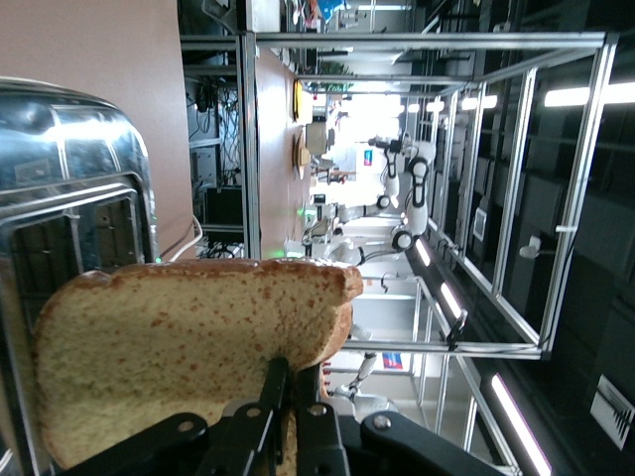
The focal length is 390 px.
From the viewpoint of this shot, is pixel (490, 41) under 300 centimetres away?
Yep.
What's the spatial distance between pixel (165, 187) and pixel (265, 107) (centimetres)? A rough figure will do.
They're about 89 centimetres apart.
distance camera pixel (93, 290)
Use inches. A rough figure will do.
That's 6 inches.
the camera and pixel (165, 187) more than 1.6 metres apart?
Nope.
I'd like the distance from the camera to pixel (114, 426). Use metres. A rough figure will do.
It's roughly 0.15 metres from the lens.
